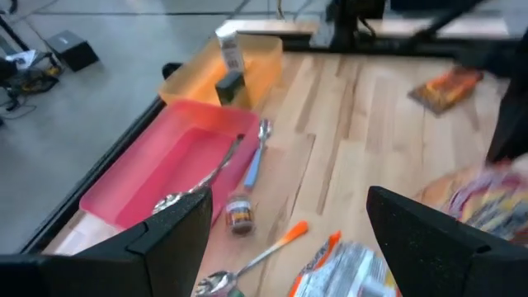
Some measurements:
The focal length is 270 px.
Prompt: Am I, at my fingertips, closer than 15 centimetres to the small jar?
Response: No

